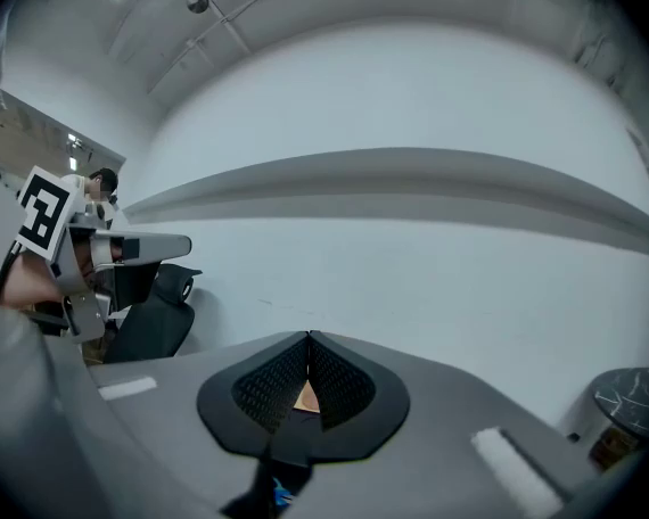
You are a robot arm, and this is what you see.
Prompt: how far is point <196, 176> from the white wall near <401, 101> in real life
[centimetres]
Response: 95.5

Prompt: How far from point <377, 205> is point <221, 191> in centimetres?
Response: 81.3

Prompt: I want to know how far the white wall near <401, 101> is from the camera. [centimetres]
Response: 43.2

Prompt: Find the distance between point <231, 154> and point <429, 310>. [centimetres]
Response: 96.9

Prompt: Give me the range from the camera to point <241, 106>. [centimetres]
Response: 68.9

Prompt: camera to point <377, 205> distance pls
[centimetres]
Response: 58.0

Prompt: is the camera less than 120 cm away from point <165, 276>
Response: Yep.

